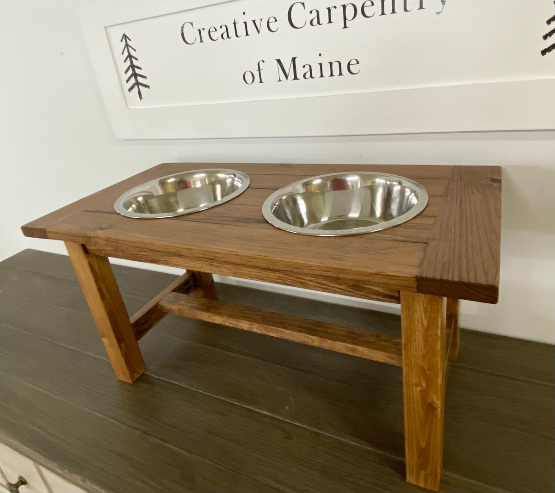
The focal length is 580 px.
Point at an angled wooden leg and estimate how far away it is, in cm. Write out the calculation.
Position in the image: (107, 312)
Edge pixels: (77, 243), (135, 379)
Size in the image = sqrt((135 - 77)**2 + (379 - 243)**2) = 148 px
Real size ~ 20.7 cm
Depth = focal length * real size / size in the image = 580 * 20.7 / 148 = 81.1 cm
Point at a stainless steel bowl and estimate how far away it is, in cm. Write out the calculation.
Position in the image: (345, 203)
Edge pixels: (262, 211), (427, 196)
Size in the image = sqrt((427 - 262)**2 + (211 - 196)**2) = 166 px
Real size ~ 21.8 cm
Depth = focal length * real size / size in the image = 580 * 21.8 / 166 = 76.2 cm
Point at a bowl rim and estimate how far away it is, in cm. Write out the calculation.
Position in the image: (352, 230)
Edge pixels: (262, 212), (427, 200)
Size in the image = sqrt((427 - 262)**2 + (212 - 200)**2) = 165 px
Real size ~ 18.9 cm
Depth = focal length * real size / size in the image = 580 * 18.9 / 165 = 66.4 cm
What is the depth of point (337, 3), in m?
0.760
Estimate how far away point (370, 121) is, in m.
0.806
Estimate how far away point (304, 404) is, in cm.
78.6
